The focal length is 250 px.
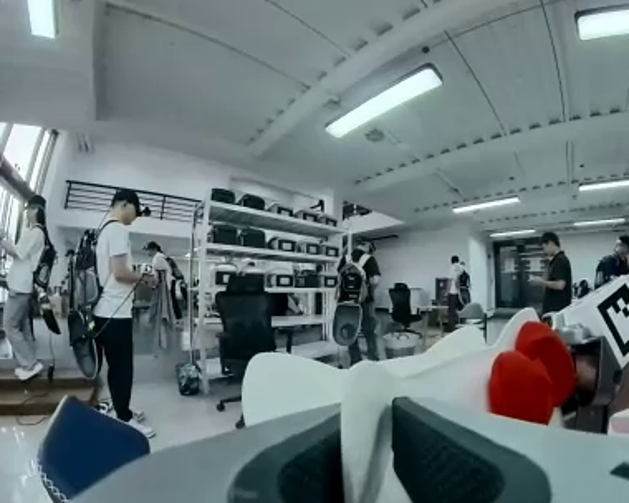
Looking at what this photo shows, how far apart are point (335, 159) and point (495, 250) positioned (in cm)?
391.7

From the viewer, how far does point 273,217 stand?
312.1cm

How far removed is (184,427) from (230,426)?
37.7 centimetres

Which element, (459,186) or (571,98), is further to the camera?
(459,186)

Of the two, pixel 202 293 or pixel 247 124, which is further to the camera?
pixel 247 124

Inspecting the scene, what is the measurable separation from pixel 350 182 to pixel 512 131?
9.232ft

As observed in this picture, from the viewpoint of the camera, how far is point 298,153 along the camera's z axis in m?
3.677

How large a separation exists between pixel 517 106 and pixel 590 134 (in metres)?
1.099

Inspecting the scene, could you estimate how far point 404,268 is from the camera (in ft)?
17.085

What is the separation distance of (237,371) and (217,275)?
1168 millimetres

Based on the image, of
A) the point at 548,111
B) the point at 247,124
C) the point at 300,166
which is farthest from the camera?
the point at 300,166

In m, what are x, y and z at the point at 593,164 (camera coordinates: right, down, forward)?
(4.165, -1.547, 2.317)

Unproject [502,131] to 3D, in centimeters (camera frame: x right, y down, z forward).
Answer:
(223.3, -158.9, 242.7)

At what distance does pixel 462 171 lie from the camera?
356.6 centimetres

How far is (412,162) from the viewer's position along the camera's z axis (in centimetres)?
361.2

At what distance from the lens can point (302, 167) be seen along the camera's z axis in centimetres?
412.9

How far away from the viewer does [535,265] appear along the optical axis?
12.977 ft

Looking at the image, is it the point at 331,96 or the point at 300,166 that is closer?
the point at 331,96

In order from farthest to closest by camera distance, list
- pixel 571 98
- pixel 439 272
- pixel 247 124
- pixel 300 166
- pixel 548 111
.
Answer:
pixel 439 272 > pixel 300 166 > pixel 247 124 > pixel 548 111 > pixel 571 98

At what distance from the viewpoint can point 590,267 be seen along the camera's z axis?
11.005ft

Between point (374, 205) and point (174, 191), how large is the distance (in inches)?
248.03

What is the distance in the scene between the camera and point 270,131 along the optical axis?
2.999 m

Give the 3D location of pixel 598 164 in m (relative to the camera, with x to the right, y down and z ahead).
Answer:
(4.231, -1.550, 2.260)
